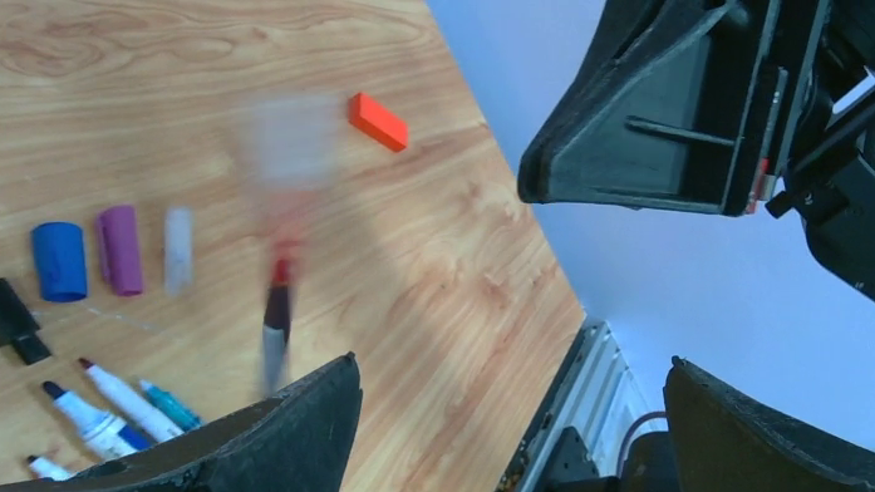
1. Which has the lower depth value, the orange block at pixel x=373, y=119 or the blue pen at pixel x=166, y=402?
The blue pen
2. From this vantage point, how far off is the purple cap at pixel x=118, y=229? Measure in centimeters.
About 24 centimeters
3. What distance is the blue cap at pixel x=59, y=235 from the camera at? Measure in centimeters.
About 22 centimeters
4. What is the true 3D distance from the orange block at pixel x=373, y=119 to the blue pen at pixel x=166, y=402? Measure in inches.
About 10 inches
